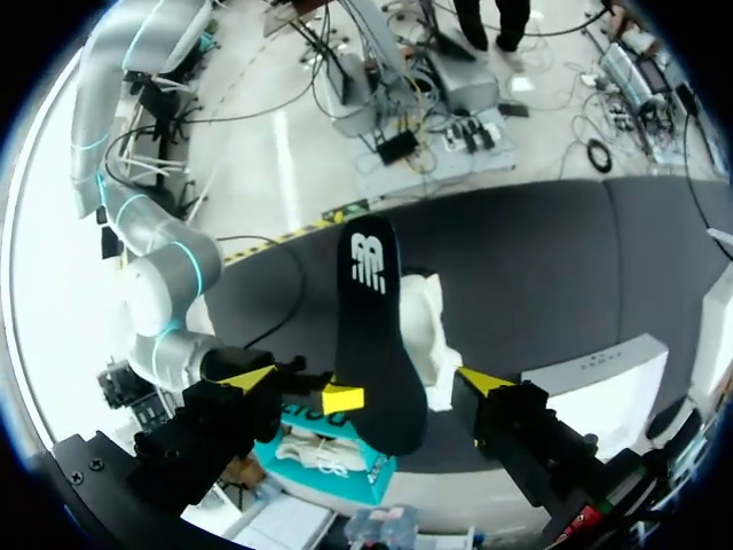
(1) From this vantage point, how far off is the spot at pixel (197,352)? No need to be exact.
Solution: About 226 millimetres
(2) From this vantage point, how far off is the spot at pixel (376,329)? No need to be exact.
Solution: About 215 millimetres
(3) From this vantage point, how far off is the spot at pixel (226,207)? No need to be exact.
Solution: About 1686 millimetres
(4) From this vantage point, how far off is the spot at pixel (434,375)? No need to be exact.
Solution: About 328 millimetres
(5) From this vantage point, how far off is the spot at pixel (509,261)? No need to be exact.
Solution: About 389 millimetres
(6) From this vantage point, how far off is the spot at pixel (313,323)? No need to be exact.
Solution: About 565 millimetres
